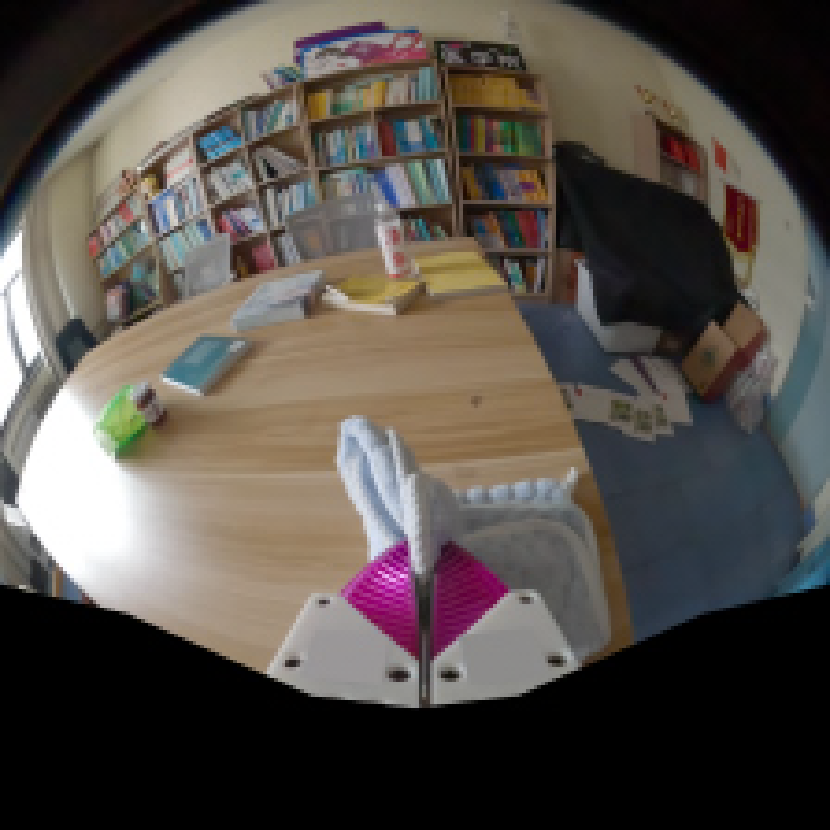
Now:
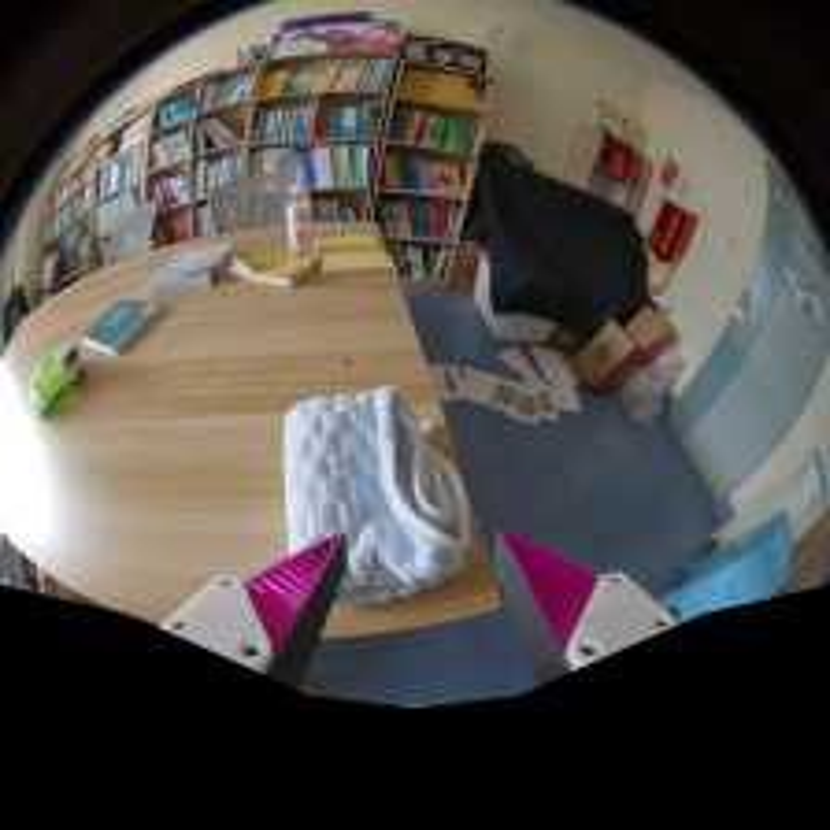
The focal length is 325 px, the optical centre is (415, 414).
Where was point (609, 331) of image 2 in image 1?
[711, 333]
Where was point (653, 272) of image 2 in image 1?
[737, 264]
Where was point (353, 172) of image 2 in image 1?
[433, 187]
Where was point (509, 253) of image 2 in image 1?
[607, 258]
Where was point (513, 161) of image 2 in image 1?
[586, 159]
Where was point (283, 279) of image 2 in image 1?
[386, 306]
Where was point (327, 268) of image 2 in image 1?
[434, 291]
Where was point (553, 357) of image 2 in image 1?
[663, 366]
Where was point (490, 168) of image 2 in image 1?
[568, 169]
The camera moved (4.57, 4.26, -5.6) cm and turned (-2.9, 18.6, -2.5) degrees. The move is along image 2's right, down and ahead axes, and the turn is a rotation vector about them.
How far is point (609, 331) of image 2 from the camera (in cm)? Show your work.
Match in image 1: (711, 333)
Lens distortion: too large to triangulate
Estimated depth ≈ 153.6 cm
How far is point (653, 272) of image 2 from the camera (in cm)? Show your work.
Match in image 1: (737, 264)
Lens distortion: too large to triangulate
Estimated depth ≈ 169.9 cm
